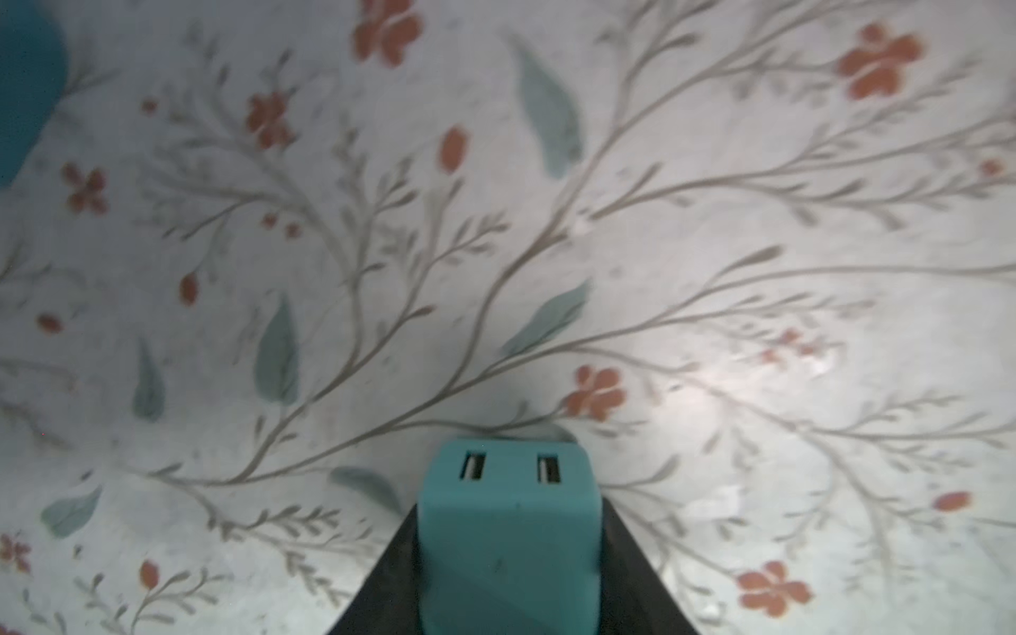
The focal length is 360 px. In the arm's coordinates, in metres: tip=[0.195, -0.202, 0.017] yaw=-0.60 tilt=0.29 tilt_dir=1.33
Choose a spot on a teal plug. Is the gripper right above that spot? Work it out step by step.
Teal plug: at (509, 506)
Going straight down, the gripper lands at: (505, 523)
Gap right in the image: about 0.002 m
Gap up in the image: about 0.017 m
Image right, in the arm's axes = (cos(yaw), sin(yaw)) = (cos(-0.60), sin(-0.60)) = (0.825, -0.565)
Image up, in the arm's axes = (-sin(yaw), cos(yaw)) = (0.565, 0.825)
Move = gap right * image right + gap up * image up = 0.002 * (0.825, -0.565) + 0.017 * (0.565, 0.825) = (0.011, 0.013) m
Goal = tip + move = (0.195, -0.202) + (0.011, 0.013) = (0.206, -0.189) m
Length of the move = sqrt(0.011^2 + 0.013^2) = 0.017 m
Lined up (within 0.02 m)? 0.017 < 0.02, so yes
